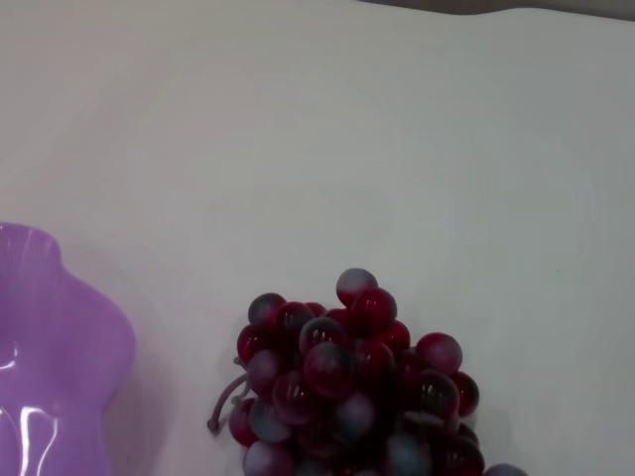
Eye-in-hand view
> How much distance separates the camera from the grape @ <346, 392>? Use millimetres. A rough figure will do.
208
> How much distance separates the camera from the plate @ <61, 347>? Use millimetres. A rough figure will do.
281
> How much distance separates the camera from the surface at <93, 333>? Use millimetres. A rough figure will do.
273
> How much distance separates the camera from the surface at <549, 169>? Use millimetres. A rough figure will do.
369
> How much distance separates the camera from the surface at <222, 35>? Use millimetres. A rough figure will do.
482
> How much distance separates the camera from the surface at <423, 322>? Use millimetres. A rough figure will do.
306
> Okay, the surface at <67, 168> versus the surface at <487, 294>: which one's closer to the camera?
surface at <487, 294>
> How far is the grape @ <346, 392> located from the plate @ <61, 347>? Use millimetres. A rough figure will do.
149
